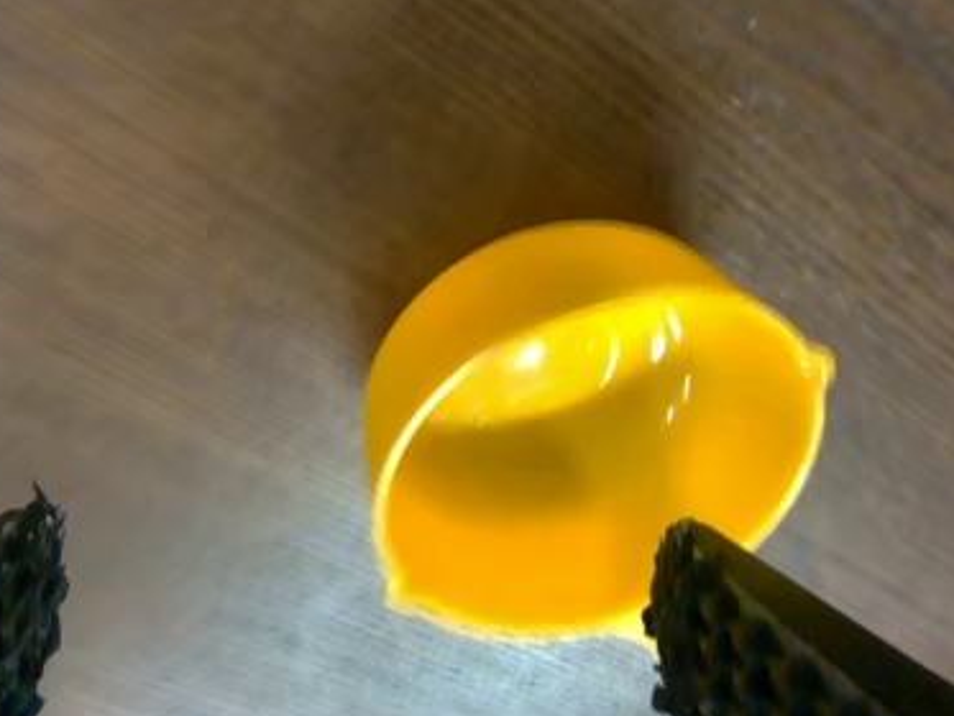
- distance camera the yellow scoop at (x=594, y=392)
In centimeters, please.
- 14.1 cm
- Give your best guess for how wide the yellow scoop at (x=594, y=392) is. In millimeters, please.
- 65 mm
